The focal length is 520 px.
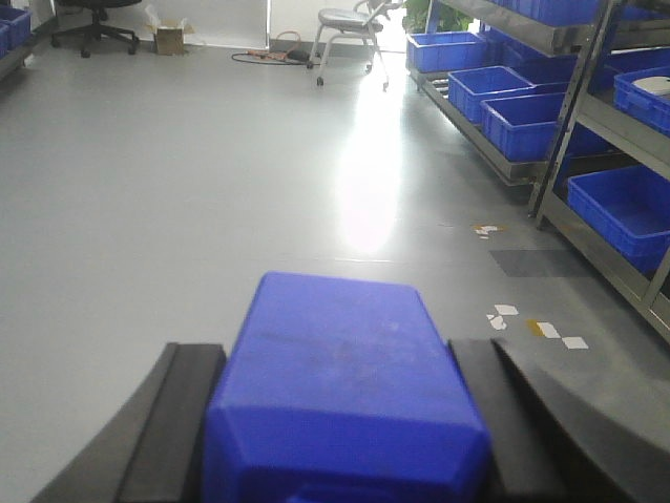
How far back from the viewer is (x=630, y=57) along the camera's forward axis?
1.95 meters

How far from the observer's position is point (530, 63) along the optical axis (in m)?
2.75

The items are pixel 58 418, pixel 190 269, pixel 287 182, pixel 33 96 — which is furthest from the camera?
pixel 33 96

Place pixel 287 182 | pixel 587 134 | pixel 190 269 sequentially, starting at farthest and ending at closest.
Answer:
pixel 287 182 → pixel 587 134 → pixel 190 269

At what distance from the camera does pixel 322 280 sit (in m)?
0.11

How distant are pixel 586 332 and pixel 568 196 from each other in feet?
1.79

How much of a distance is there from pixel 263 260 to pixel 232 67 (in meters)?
2.45

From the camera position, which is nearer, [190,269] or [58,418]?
[58,418]

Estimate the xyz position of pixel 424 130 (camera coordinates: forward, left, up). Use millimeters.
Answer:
(2984, -518, 700)

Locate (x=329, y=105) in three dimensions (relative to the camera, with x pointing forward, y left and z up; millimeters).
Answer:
(3241, 37, 921)

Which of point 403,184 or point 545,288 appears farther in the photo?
point 403,184

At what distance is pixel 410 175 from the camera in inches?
96.95

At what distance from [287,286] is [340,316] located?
0.01 m

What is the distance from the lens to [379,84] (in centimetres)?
369.8

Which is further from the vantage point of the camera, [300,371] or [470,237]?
[470,237]

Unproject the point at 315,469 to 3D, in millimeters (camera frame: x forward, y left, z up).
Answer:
(68, 3, -28)

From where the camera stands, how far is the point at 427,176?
2.48 metres

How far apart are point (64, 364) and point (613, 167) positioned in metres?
2.05

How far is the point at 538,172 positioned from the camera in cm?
214.2

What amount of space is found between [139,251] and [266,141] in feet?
3.66

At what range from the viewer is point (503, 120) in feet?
7.04

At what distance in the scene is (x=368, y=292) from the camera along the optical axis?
112 millimetres

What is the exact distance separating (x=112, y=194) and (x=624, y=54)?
2.05 m
